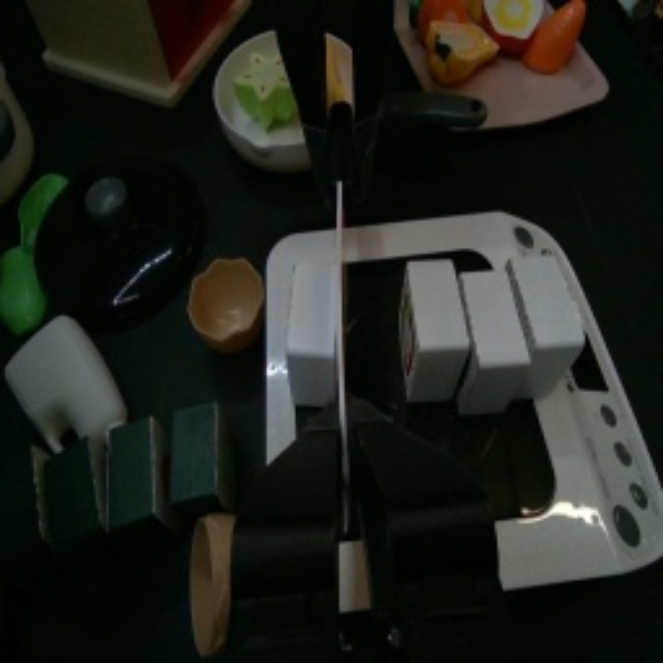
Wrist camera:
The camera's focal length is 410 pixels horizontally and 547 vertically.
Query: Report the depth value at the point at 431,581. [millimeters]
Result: 71 mm
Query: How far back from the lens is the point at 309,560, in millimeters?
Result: 70 mm
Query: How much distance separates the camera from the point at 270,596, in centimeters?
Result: 6.9 cm
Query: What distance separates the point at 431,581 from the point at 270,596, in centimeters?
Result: 2.8 cm
